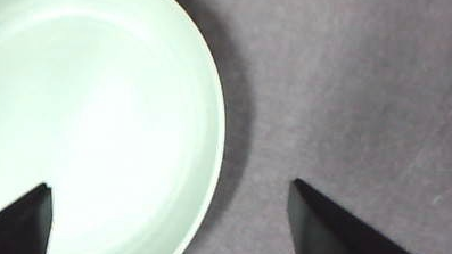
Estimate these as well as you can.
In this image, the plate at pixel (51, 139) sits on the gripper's left.
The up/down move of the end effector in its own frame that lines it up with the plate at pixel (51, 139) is 0.070 m down.
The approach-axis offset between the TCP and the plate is 0.158 m.
